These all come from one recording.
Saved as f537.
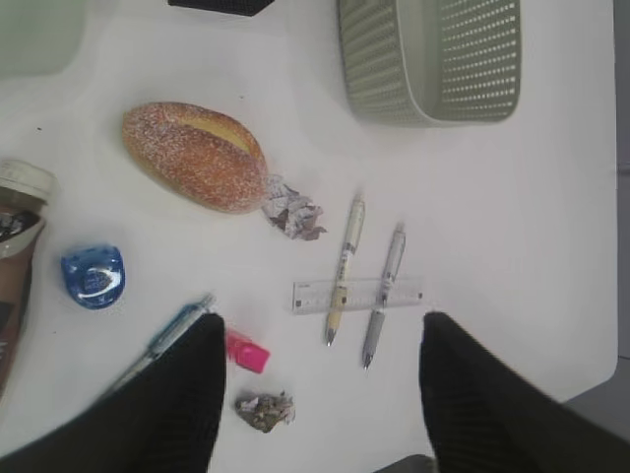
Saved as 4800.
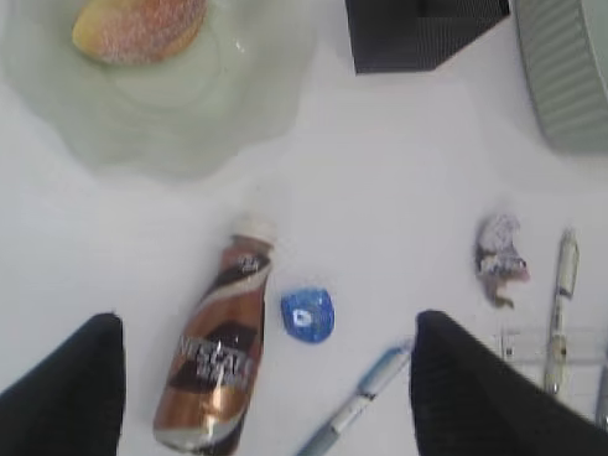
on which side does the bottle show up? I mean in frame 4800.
Left.
